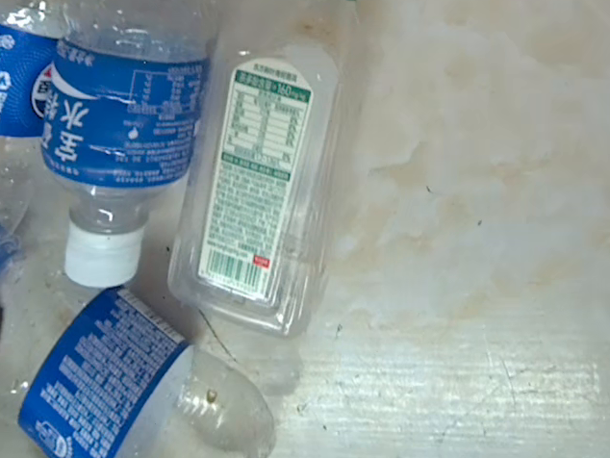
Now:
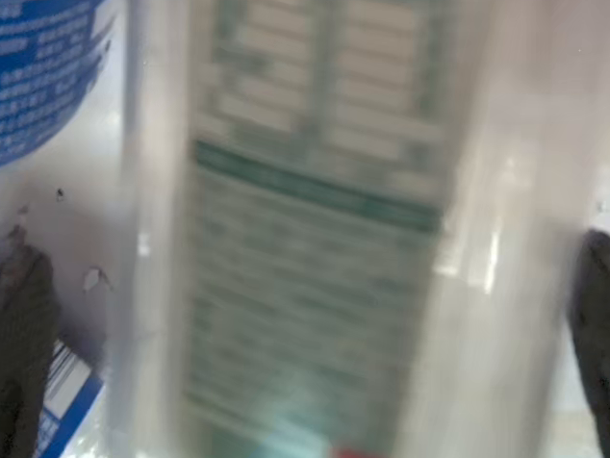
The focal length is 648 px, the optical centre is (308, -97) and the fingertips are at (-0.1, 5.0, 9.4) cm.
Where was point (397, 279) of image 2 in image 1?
[277, 195]
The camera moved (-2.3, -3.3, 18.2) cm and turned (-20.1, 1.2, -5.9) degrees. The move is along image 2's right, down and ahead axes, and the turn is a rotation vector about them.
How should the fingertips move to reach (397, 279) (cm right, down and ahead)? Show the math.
Match in image 1: (277, 195)
Lens distortion: small, but non-square pixels can throw off triangulation
Depth by eye ≈ 8.6 cm
Right of the camera ≈ 1.2 cm
Down from the camera ≈ 4.7 cm
Offset = (right, down, depth) - fingertips = (1.2, 4.7, 8.6) - (-0.1, 5.0, 9.4) = (1.3, -0.3, -0.8) cm
Between the fingers? yes
